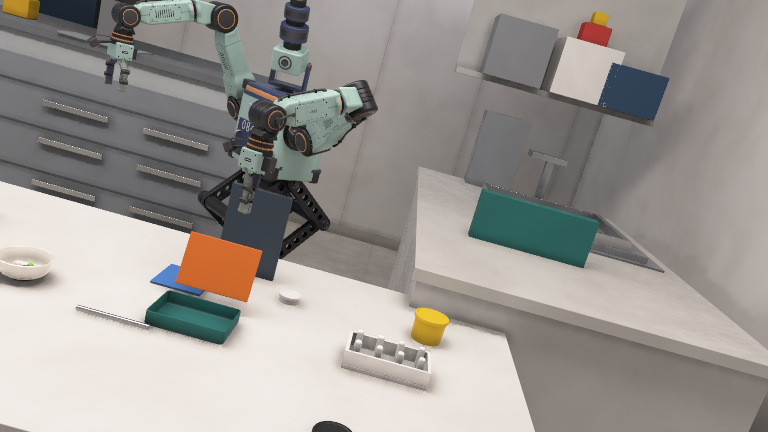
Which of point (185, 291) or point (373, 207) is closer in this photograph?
point (185, 291)

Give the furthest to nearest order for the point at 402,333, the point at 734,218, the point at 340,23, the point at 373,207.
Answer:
the point at 373,207
the point at 340,23
the point at 734,218
the point at 402,333

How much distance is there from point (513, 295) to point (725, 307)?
1.193m

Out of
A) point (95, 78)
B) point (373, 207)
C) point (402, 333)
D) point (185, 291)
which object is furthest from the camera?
point (373, 207)

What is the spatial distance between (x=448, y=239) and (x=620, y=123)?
261.8 cm

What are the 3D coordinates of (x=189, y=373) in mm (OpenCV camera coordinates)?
(-382, 310, 1254)

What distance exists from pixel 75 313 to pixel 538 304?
119.9 cm

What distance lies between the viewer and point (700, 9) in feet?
11.625

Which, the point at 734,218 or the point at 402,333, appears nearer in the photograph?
the point at 402,333

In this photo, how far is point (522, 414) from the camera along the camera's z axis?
145.8cm

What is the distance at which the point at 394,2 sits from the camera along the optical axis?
4.666 metres

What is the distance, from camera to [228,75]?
226.2cm

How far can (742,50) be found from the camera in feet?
9.659

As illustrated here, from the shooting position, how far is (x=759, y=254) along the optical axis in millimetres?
2386

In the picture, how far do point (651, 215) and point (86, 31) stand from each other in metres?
3.046

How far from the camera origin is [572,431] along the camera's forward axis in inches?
77.64

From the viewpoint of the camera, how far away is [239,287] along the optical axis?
1.547m

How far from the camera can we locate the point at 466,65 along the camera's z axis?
11.325ft

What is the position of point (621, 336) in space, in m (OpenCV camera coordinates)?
(0.685, 0.347, 1.839)

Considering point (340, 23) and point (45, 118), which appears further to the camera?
point (340, 23)

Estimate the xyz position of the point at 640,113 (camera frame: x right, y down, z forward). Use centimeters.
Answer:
(129.7, -51.8, 322.4)

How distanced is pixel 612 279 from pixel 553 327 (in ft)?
1.774

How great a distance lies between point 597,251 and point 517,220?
1.793 ft
